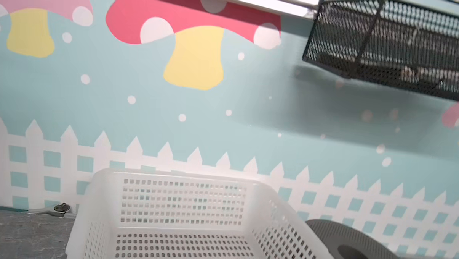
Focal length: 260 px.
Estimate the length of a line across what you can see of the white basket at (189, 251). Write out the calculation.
Physical size: about 35.1 cm
Edge pixels: (67, 255), (314, 234)
Size in pixels = sqrt((314 - 67)^2 + (255 - 234)^2) = 248 px
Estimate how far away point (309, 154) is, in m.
0.544
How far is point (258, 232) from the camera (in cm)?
52.7
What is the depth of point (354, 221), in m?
0.618
